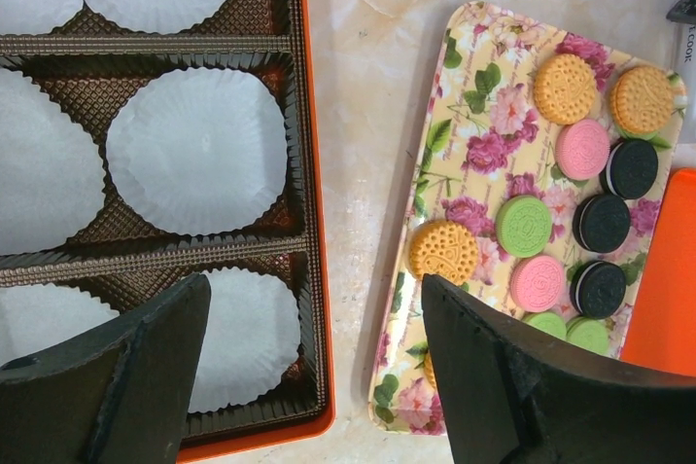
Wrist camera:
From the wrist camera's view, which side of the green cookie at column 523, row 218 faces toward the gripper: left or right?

Left.

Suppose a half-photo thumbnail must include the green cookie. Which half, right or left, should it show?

Right.

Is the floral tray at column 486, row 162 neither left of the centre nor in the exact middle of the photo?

Yes.

